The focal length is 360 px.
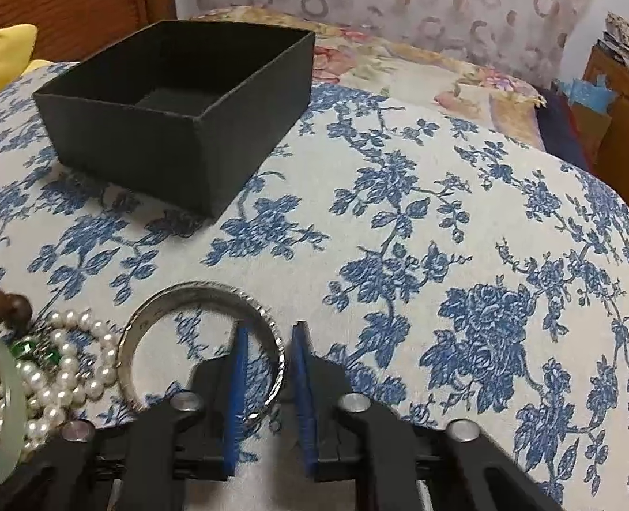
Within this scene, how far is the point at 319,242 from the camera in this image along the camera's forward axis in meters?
0.162

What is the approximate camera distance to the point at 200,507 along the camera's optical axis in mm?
90

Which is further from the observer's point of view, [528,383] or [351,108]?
[351,108]

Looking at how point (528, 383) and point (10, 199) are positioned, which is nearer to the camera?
point (528, 383)

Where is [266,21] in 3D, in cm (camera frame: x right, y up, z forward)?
(-15.1, 86.0, 109.8)

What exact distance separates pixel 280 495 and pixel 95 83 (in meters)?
0.249

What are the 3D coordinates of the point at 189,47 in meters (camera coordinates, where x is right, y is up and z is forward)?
(-0.089, 0.156, 0.221)

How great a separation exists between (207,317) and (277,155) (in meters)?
0.107

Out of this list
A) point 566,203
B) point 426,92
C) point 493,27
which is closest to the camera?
point 566,203

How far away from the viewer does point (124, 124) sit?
0.434 feet

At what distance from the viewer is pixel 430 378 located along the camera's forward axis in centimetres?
12.6

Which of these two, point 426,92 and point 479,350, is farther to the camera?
point 426,92

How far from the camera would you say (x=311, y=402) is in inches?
3.21

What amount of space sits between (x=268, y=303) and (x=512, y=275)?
120mm

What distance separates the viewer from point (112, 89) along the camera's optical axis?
19.8 cm

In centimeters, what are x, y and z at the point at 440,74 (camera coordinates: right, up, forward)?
(41.7, 56.5, 98.0)

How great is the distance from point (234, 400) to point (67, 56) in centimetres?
115.1

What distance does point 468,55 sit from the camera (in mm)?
1603

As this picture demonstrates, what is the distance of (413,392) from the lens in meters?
0.122

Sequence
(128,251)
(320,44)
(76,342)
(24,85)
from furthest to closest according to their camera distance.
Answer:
(320,44), (24,85), (128,251), (76,342)

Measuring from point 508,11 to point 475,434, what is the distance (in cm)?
206.1

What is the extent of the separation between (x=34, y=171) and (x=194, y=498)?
224mm

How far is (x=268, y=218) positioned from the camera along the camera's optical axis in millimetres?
168
